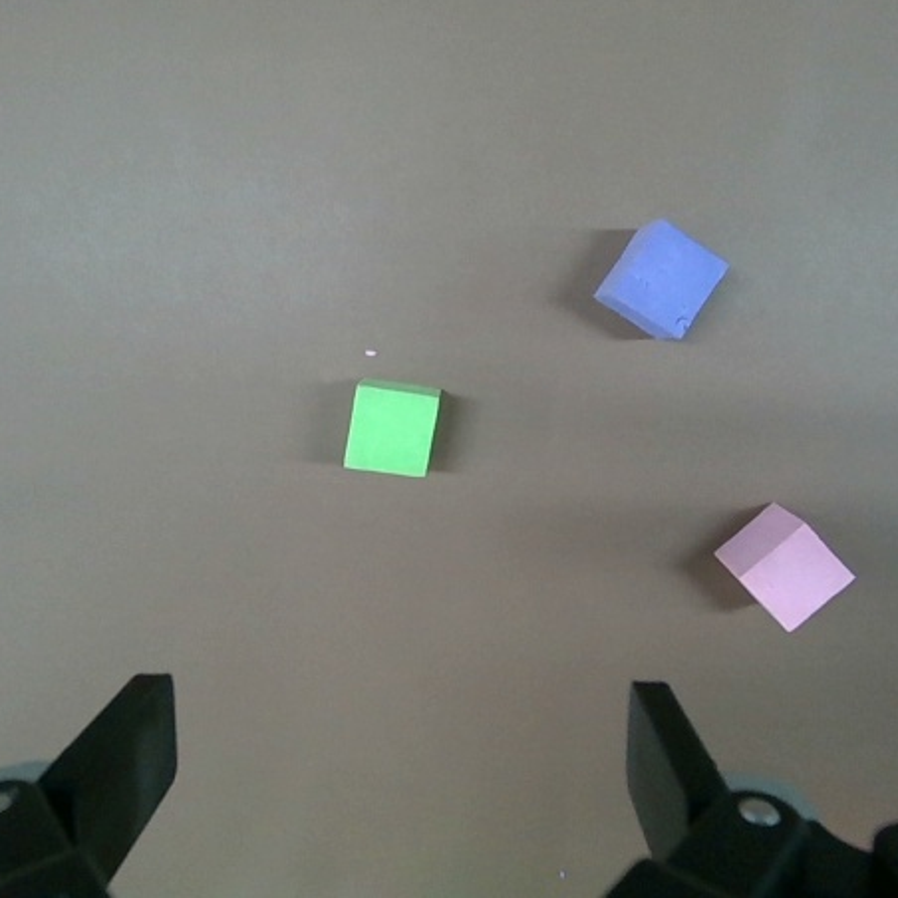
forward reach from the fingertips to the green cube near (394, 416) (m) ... 0.388
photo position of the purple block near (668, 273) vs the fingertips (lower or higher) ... higher
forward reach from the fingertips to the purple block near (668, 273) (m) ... 0.377
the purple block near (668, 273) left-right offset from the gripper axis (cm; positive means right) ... 15.9
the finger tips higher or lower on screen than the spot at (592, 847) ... higher
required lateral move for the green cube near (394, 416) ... left
